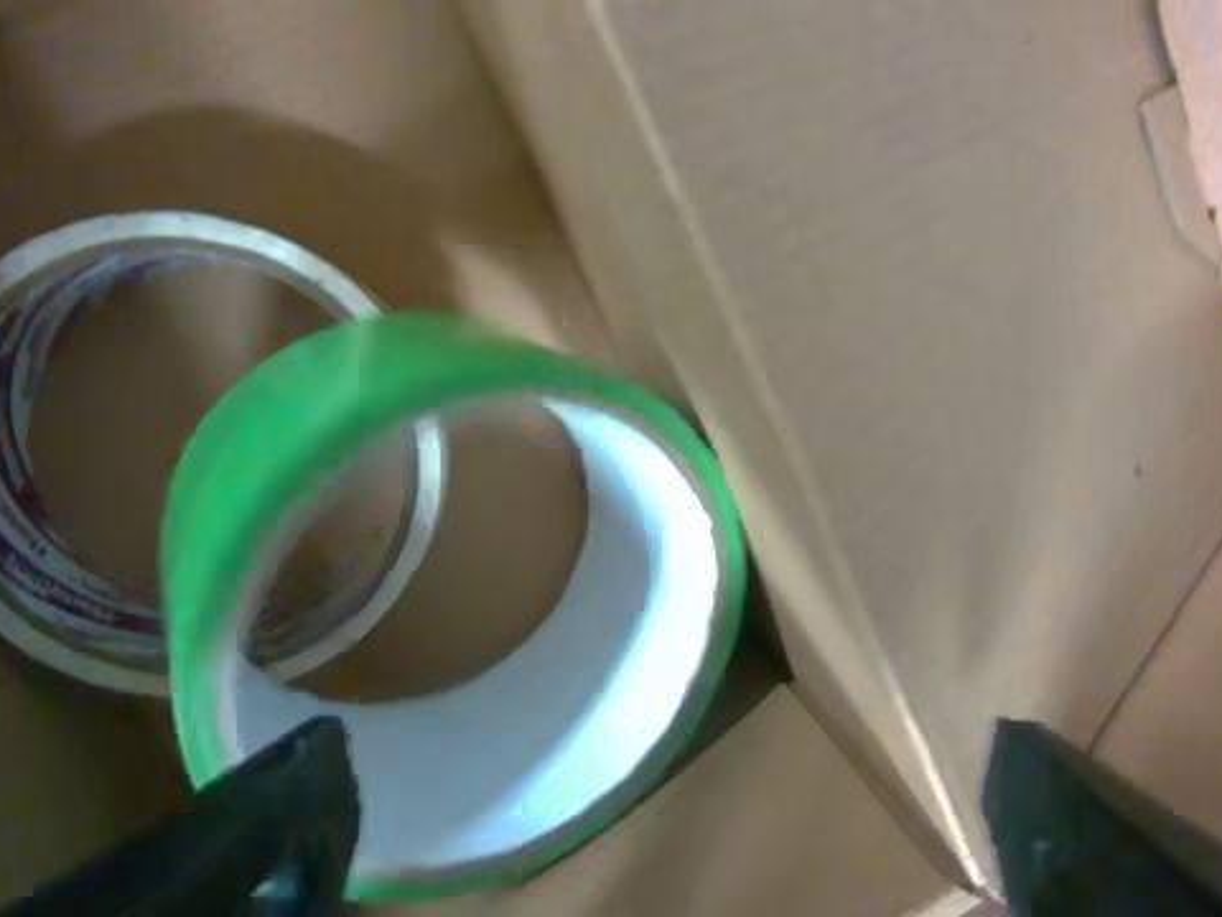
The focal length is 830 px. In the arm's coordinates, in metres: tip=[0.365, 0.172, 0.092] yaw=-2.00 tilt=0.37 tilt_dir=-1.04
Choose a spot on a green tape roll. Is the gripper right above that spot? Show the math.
Green tape roll: pixel (507, 762)
Spot straight below the gripper: (590, 561)
Offset right in the picture ≈ -0.019 m
Offset up in the picture ≈ -0.032 m
Picture right, in the arm's axes = (cos(yaw), sin(yaw)) = (cos(-2.00), sin(-2.00)) = (-0.416, -0.909)
Picture up, in the arm's axes = (-sin(yaw), cos(yaw)) = (0.909, -0.416)
Move = offset right × picture right + offset up × picture up = -0.019 × (-0.416, -0.909) + (-0.032) × (0.909, -0.416) = (-0.021, 0.031) m
Goal = tip + move = (0.365, 0.172) + (-0.021, 0.031) = (0.344, 0.203) m
Distance to move = √((-0.021)² + 0.031²) = 0.037 m
Lined up (within 0.02 m)? 0.037 ≥ 0.02, so no
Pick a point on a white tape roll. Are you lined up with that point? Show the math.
White tape roll: pixel (64, 615)
Spot straight below the gripper: (590, 561)
Offset right in the picture ≈ -0.104 m
Offset up in the picture ≈ -0.004 m
Picture right, in the arm's axes = (cos(yaw), sin(yaw)) = (cos(-2.00), sin(-2.00)) = (-0.416, -0.909)
Picture up, in the arm's axes = (-sin(yaw), cos(yaw)) = (0.909, -0.416)
Move = offset right × picture right + offset up × picture up = -0.104 × (-0.416, -0.909) + (-0.004) × (0.909, -0.416) = (0.040, 0.096) m
Goal = tip + move = (0.365, 0.172) + (0.040, 0.096) = (0.405, 0.268) m
Distance to move = √(0.040² + 0.096²) = 0.104 m
Lined up (within 0.02 m)? 0.104 ≥ 0.02, so no
